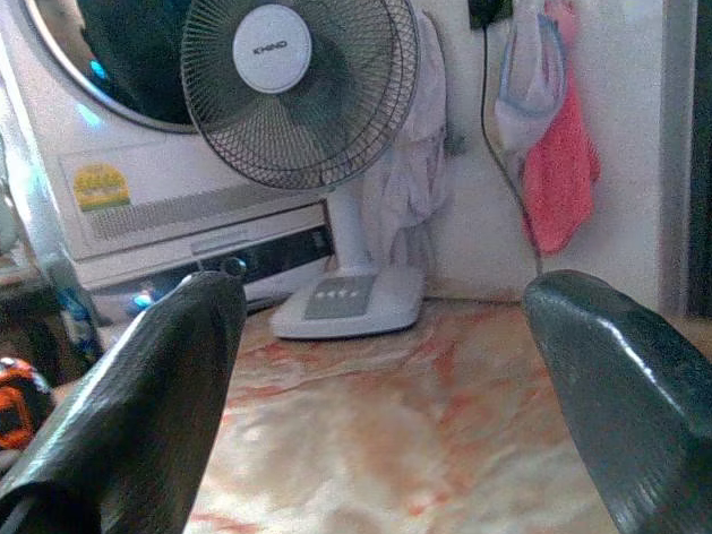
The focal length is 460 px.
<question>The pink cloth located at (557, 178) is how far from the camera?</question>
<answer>about 68.9 centimeters</answer>
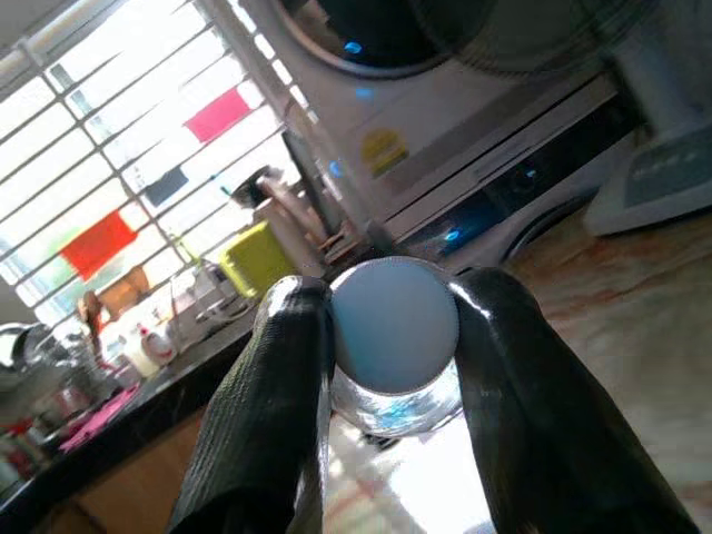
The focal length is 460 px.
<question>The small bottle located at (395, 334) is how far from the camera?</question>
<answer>about 8.9 centimeters</answer>
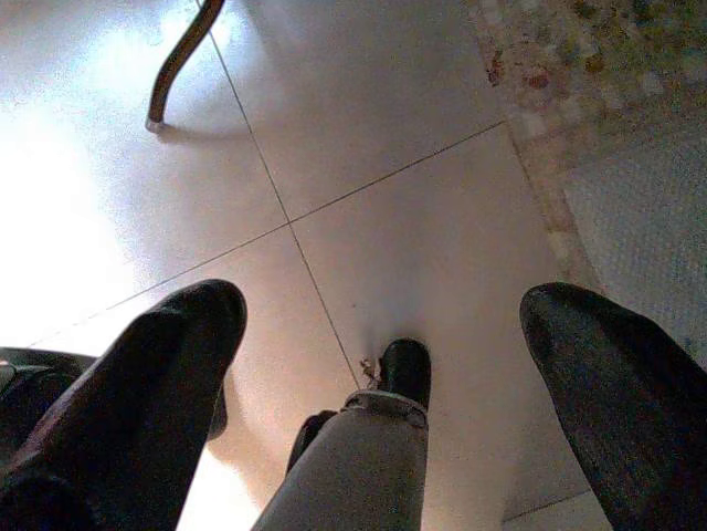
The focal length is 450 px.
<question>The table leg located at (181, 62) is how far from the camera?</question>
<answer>about 56.4 centimeters</answer>
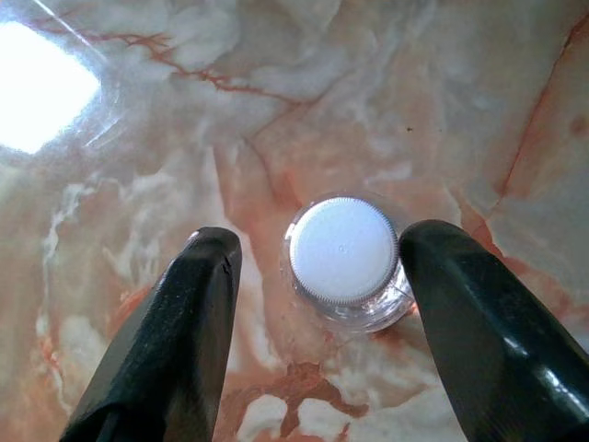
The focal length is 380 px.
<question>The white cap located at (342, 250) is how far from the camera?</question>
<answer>about 9.5 centimeters</answer>
